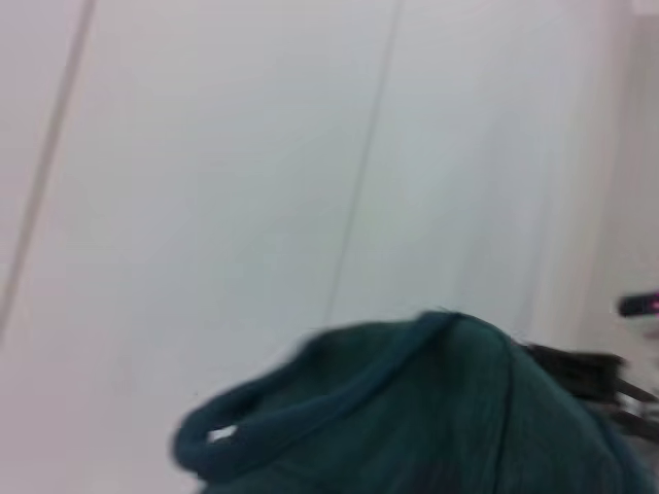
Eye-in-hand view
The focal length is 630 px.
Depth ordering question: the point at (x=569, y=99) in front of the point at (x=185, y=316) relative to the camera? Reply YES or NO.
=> NO
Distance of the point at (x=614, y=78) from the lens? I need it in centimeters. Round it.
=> Around 147 cm
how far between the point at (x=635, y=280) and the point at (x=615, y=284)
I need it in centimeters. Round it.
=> Around 5 cm
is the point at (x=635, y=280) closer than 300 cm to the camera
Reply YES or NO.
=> YES
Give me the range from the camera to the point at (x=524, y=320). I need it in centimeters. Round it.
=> Around 125 cm
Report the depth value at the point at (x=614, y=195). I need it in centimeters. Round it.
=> Around 160 cm
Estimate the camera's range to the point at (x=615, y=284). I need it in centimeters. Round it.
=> Around 157 cm
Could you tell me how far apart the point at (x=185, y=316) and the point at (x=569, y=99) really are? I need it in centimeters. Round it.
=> Around 99 cm
